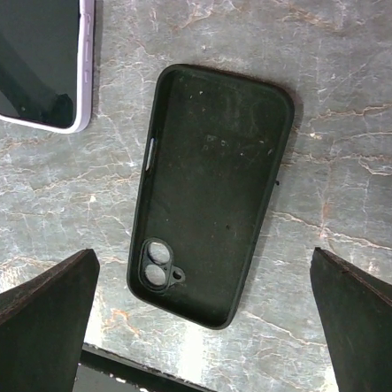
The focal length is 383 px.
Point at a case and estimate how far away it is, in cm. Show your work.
Pixel: (210, 196)
Endpoints: (140, 179), (266, 212)
Span in pixels = √((266 - 140)² + (212 - 179)²) = 130 px
Actual span ≈ 7.8 cm
Depth = focal length · actual span / span in pixels = 383 · 7.8 / 130 = 23.0 cm
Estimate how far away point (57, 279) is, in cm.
11.0
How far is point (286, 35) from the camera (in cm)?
18.7
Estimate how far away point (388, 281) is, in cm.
20.6
